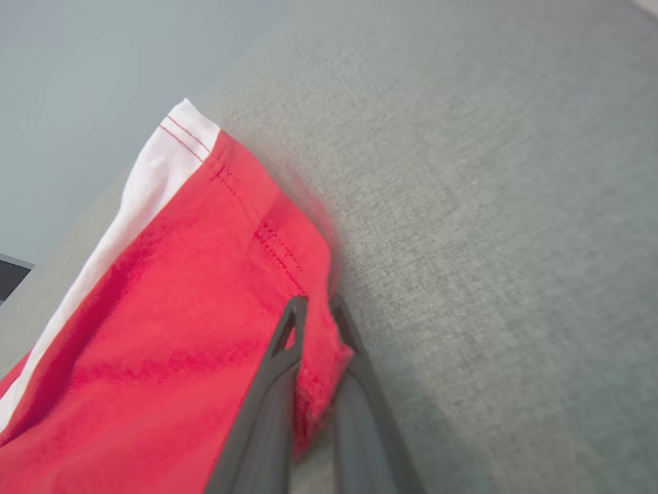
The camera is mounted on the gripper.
From where the picture was taken, the red cloth located at <160, 329> is about 14.1 centimetres away.
The z-distance from the camera to point <654, 314> is 6.9 centimetres.
As for point <575, 119> and point <462, 117>, the farther away is point <462, 117>.
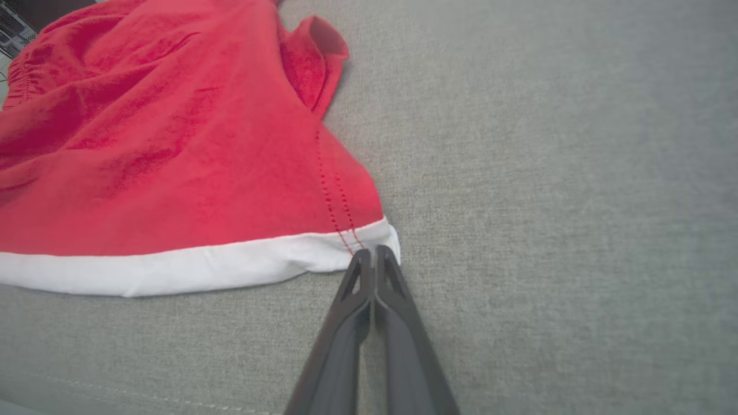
From where the picture was taken, the white hem located at <172, 271> is about 12.1 centimetres away.
The z-distance from the camera to point <544, 343> is 8.1 centimetres.
As for point <514, 79> and point <329, 62>, the farther away is point <329, 62>.
